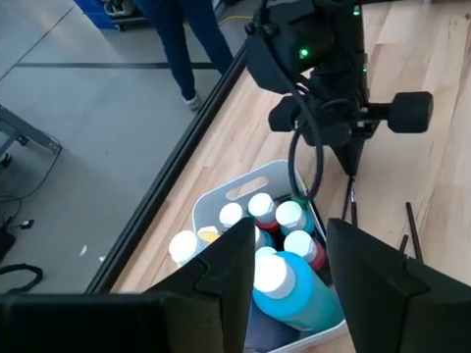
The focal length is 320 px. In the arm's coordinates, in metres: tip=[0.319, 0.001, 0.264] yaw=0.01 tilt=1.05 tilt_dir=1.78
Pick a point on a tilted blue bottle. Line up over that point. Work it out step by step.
Tilted blue bottle: pixel (289, 288)
Going straight down, the gripper lands: below the image
Gap right in the image: about -0.034 m
Gap up in the image: about 0.024 m
Image right, in the arm's axes = (cos(yaw), sin(yaw)) = (cos(0.01), sin(0.01)) = (1.000, 0.010)
Image up, in the arm's axes = (-sin(yaw), cos(yaw)) = (-0.010, 1.000)
Move = gap right * image right + gap up * image up = -0.034 * (1.000, 0.010) + 0.024 * (-0.010, 1.000) = (-0.034, 0.024) m
Target = tip + move = (0.319, 0.001) + (-0.034, 0.024) = (0.285, 0.025) m
Distance to move = sqrt((-0.034)^2 + 0.024^2) = 0.042 m
Lined up already (within 0.02 m)? 0.042 >= 0.02, so no
